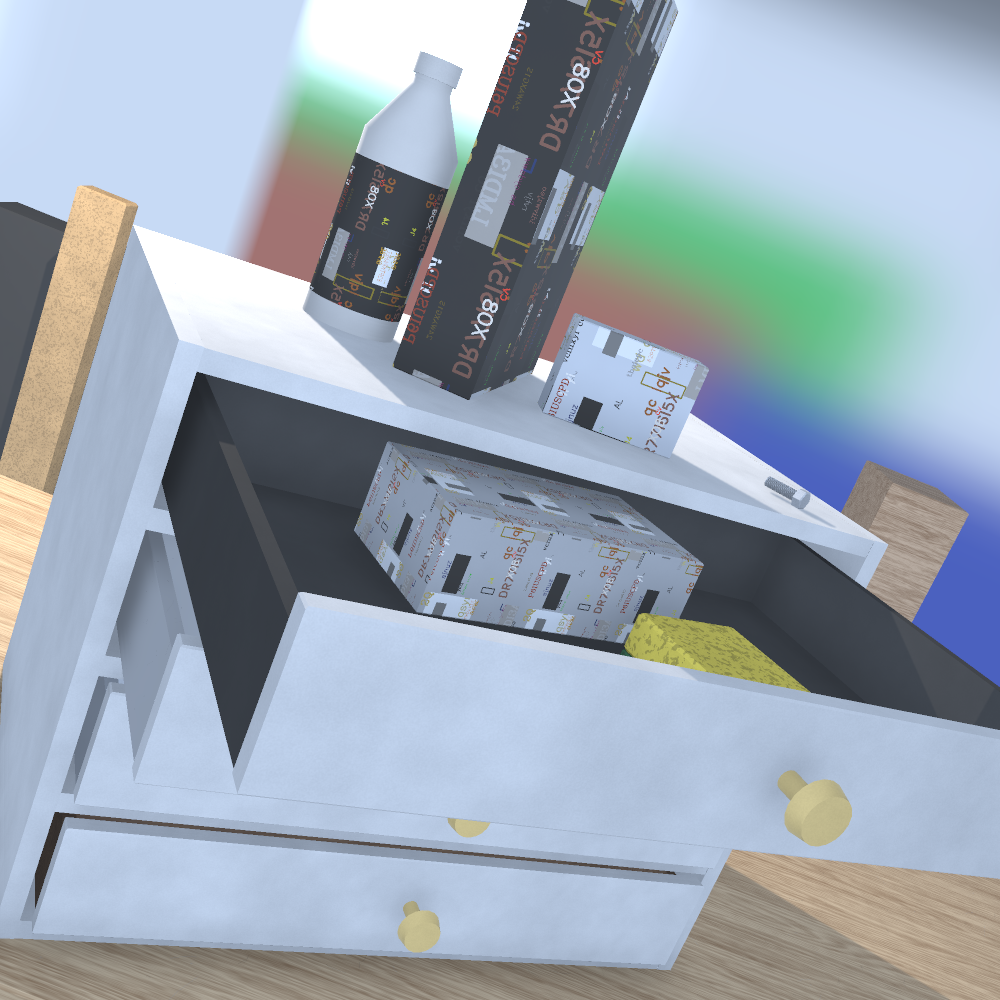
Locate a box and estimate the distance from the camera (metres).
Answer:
(622, 386), 0.758 metres

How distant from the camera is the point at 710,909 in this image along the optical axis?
39.04 inches

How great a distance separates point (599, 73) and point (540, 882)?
0.52 metres

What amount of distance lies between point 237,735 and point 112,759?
26.0 cm

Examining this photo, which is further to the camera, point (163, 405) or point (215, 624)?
point (163, 405)

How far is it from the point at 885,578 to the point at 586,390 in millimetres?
2991

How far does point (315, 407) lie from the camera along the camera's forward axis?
0.68 metres

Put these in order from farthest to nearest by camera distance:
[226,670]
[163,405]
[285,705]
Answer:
[163,405], [226,670], [285,705]

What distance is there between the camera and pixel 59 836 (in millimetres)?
653

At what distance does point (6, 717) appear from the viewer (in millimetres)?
831

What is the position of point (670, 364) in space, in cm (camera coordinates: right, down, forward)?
(11.2, -8.9, 75.7)

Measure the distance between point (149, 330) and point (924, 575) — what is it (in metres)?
3.23

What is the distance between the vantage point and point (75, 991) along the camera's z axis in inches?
25.66

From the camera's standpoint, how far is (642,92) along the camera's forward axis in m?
0.82

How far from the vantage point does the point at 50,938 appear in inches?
26.75

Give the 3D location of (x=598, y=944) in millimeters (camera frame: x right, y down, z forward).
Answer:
(71, 321, 830)

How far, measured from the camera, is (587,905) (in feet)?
2.66

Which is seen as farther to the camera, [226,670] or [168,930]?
[168,930]
